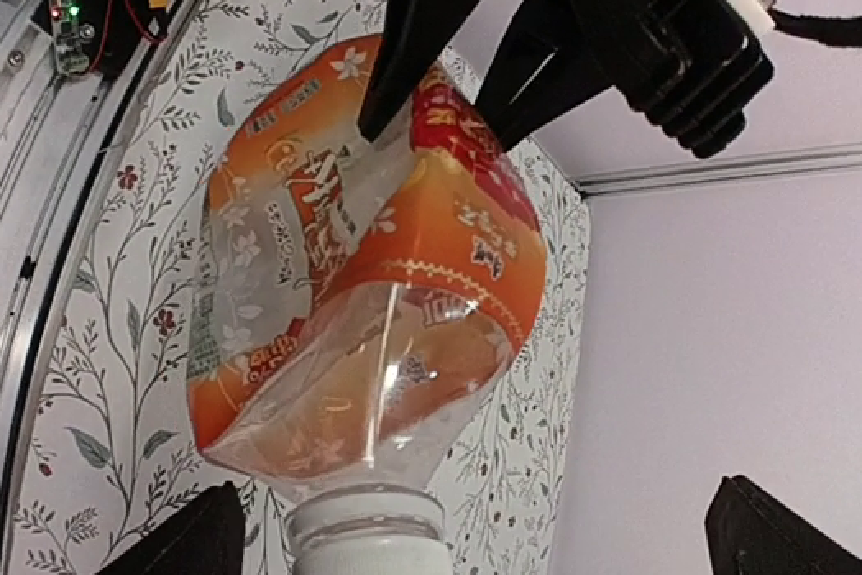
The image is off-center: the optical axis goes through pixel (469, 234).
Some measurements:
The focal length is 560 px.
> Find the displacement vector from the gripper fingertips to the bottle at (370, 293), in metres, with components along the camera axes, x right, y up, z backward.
(-0.020, 0.041, -0.013)
